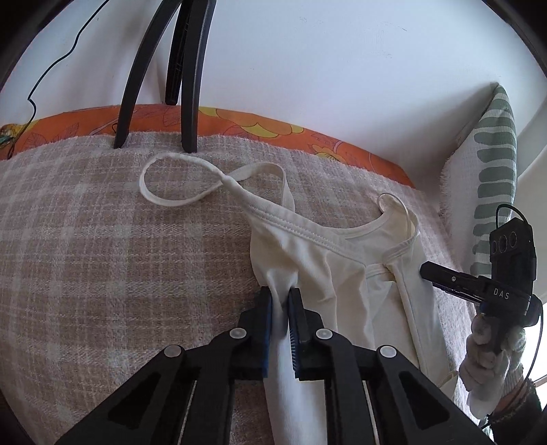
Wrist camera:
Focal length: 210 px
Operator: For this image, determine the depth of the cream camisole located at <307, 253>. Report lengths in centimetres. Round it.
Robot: about 12 centimetres
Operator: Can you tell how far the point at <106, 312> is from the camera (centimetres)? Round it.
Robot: about 8 centimetres
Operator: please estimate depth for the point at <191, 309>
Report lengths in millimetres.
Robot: about 101 millimetres
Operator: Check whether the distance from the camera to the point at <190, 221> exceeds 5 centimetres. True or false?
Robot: true
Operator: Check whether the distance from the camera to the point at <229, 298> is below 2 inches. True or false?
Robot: false
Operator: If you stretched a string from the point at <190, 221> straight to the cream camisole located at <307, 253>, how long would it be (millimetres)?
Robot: about 76 millimetres
